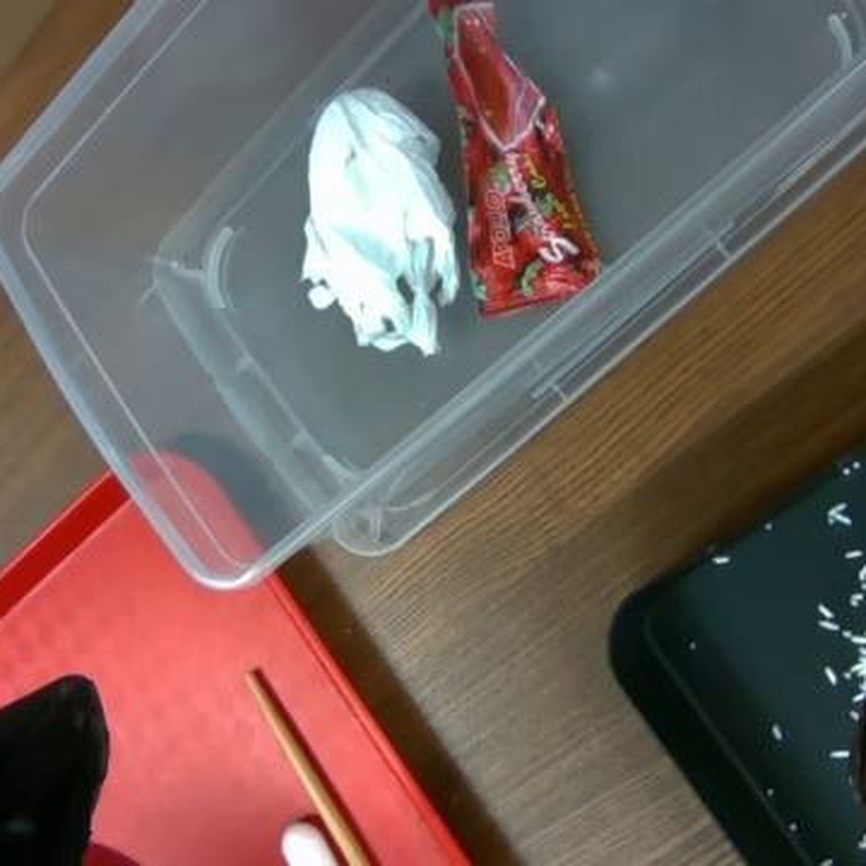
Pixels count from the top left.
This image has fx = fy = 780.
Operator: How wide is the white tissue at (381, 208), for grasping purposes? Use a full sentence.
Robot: The width across the white tissue at (381, 208) works out to 5.9 cm.
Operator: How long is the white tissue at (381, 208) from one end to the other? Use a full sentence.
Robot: End to end, the white tissue at (381, 208) spans about 10.1 cm.
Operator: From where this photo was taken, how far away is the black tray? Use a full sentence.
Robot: The black tray lies at roughly 30.6 cm from the camera.
